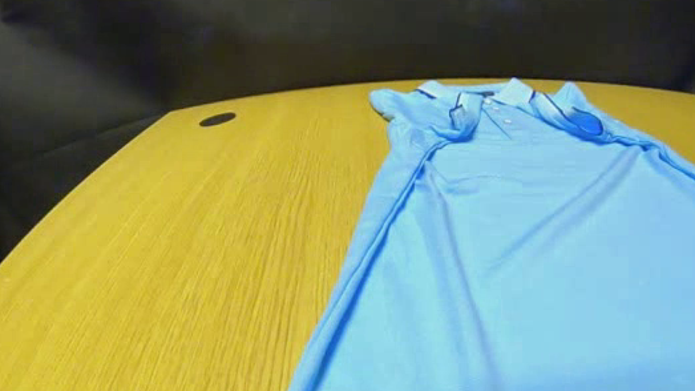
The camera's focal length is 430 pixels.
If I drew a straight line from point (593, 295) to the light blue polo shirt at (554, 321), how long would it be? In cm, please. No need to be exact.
Estimated: 3 centimeters.
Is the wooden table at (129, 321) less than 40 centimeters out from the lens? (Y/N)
Y
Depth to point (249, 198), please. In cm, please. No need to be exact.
33 centimeters.
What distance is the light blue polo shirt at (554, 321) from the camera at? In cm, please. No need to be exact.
About 18 centimeters.
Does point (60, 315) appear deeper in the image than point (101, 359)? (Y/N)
Y
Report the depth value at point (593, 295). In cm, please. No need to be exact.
Approximately 19 centimeters.
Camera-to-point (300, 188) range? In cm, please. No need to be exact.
34 centimeters.
